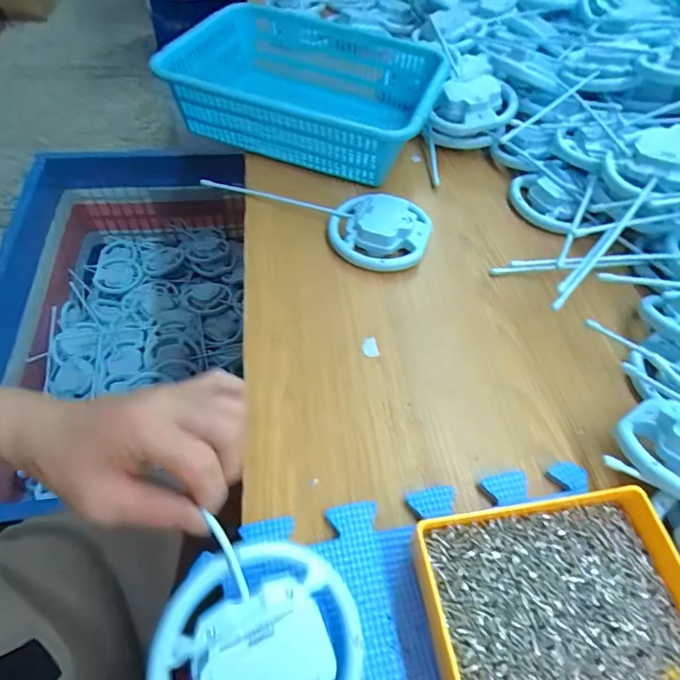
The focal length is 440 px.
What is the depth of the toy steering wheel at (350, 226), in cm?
44.5
